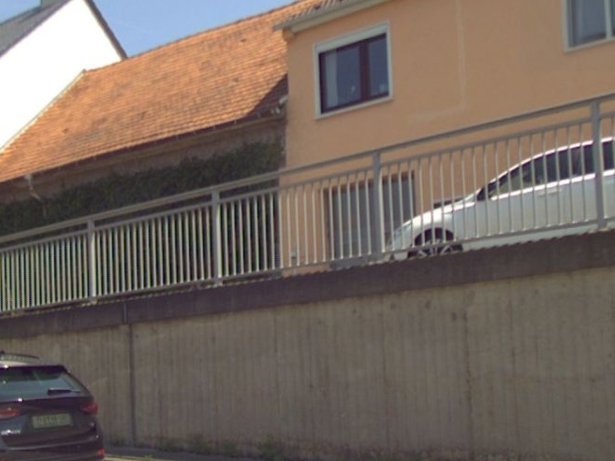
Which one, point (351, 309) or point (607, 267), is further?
point (351, 309)

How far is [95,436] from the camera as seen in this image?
25.7ft

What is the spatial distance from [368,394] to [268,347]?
1.51 meters

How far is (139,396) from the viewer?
8096mm

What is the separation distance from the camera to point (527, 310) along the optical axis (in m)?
9.57

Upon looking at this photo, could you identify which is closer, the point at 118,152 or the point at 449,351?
the point at 449,351

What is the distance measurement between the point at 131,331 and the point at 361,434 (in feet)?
12.8

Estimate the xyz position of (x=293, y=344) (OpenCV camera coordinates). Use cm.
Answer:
(-18, 133, 1116)

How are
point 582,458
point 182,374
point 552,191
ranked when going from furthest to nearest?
point 182,374 → point 552,191 → point 582,458

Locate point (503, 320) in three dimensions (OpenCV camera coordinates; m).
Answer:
(1.96, 0.90, 9.70)

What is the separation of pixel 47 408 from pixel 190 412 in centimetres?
440

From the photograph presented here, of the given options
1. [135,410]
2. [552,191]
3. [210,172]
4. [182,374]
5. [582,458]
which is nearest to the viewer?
[135,410]

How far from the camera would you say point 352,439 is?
10.5 meters

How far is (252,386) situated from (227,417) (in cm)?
55

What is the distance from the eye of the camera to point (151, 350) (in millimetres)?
12488

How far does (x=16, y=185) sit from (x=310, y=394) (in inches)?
626

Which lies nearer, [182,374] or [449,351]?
[449,351]

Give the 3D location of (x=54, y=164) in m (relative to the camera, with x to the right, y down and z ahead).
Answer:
(-6.55, -1.68, 23.90)

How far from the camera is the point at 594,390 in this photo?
9082 millimetres

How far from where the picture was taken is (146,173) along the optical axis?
2251cm

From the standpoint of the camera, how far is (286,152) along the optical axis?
20.4 m

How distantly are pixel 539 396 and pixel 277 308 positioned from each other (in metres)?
3.36

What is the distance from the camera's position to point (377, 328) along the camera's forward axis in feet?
34.5
